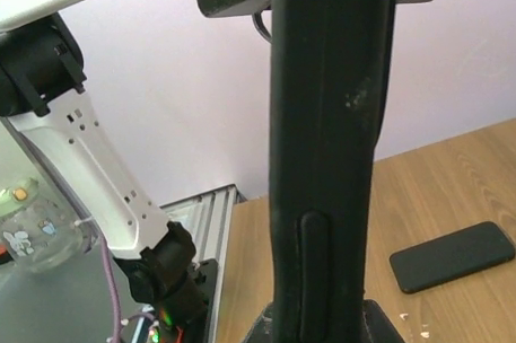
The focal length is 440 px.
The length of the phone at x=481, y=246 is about 147 mm.
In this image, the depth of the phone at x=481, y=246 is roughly 551 mm.
